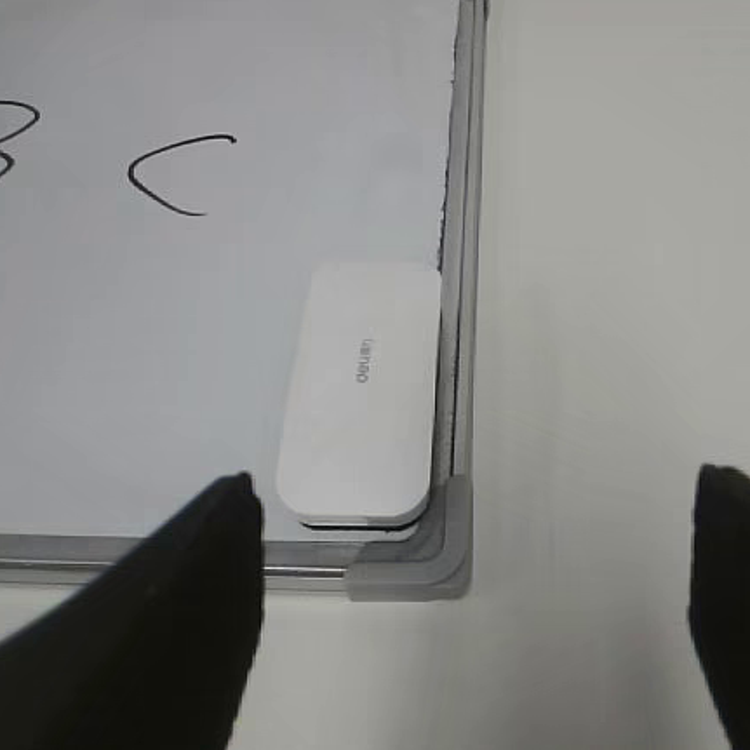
- Camera's-eye view: which sideways move, right or left, would risk hitting the eraser?
a. left
b. right
- a
- If the left side of the image is trimmed away right up to the gripper, is the eraser removed?
a. no
b. yes
- b
